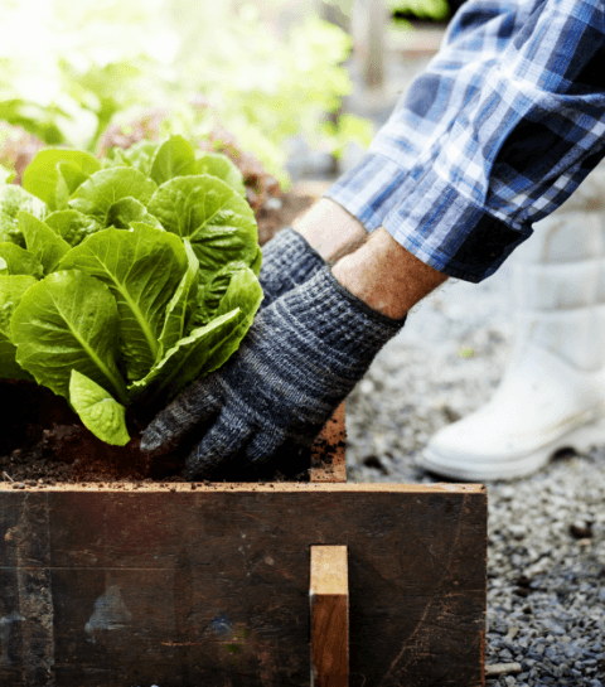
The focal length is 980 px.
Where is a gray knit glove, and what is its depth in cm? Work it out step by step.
Location: (275, 380)
Opposite edges: (154, 453), (368, 306)
Apparent span = sqrt((368 - 154)^2 + (453 - 306)^2) = 260 px
Physical span: about 19.1 cm
Distance from the camera = focal length * physical span / apparent span = 980 * 19.1 / 260 = 72.0 cm
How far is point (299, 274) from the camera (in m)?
0.862
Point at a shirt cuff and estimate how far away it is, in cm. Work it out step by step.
Location: (451, 230)
Opposite edges: (398, 204), (507, 257)
Apparent span = sqrt((507 - 398)^2 + (257 - 204)^2) = 121 px
Physical span: about 8.7 cm
Distance from the camera = focal length * physical span / apparent span = 980 * 8.7 / 121 = 70.5 cm
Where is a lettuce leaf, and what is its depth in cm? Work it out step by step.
Location: (134, 285)
Opposite edges: (124, 231), (150, 368)
Apparent span = sqrt((150 - 124)^2 + (368 - 231)^2) = 139 px
Physical span: about 10.1 cm
Distance from the camera = focal length * physical span / apparent span = 980 * 10.1 / 139 = 71.2 cm
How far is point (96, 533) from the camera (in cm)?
66.4
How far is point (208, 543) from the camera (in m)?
0.659
